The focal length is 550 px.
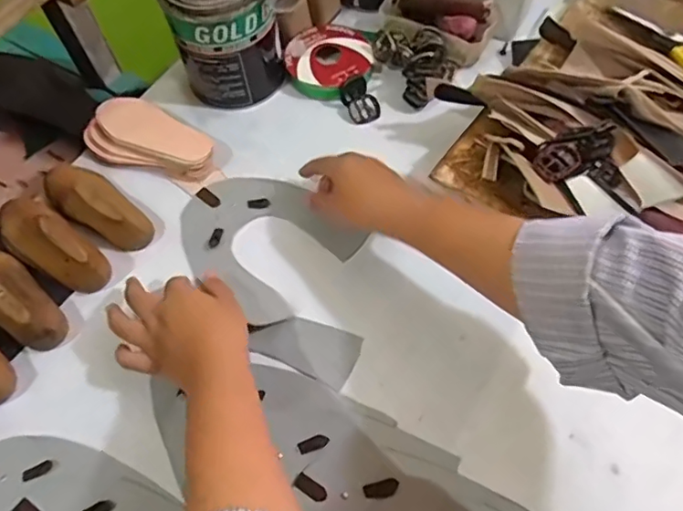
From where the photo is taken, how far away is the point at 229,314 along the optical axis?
43.1 centimetres

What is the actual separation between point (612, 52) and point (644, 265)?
0.314 meters

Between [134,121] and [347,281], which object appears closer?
[347,281]

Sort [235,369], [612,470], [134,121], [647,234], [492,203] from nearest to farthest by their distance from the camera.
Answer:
[647,234], [235,369], [612,470], [492,203], [134,121]

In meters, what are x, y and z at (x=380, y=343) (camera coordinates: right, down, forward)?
(0.033, 0.076, 0.475)

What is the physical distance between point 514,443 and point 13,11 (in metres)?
0.630

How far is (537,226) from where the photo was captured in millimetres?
369

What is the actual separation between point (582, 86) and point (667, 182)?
115 mm

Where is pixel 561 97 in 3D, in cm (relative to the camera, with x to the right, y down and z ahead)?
(19.7, -14.2, 49.6)

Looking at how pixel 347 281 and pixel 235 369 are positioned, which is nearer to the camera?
pixel 235 369

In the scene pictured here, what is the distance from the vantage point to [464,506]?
414mm

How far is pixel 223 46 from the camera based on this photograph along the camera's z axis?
0.536m

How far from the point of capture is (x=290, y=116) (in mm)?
611

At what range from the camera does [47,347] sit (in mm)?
478

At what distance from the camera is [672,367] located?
28.8cm

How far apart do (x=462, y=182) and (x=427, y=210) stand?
87 mm

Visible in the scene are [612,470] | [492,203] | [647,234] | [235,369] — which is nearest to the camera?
[647,234]

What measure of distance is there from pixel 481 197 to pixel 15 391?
433 mm

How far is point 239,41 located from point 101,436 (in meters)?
0.378

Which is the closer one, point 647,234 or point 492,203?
point 647,234

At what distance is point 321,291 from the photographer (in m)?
0.502

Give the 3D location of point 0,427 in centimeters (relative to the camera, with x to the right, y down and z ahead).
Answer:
(-28.0, 14.1, 45.3)

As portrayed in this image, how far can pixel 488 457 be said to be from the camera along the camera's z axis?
1.426ft
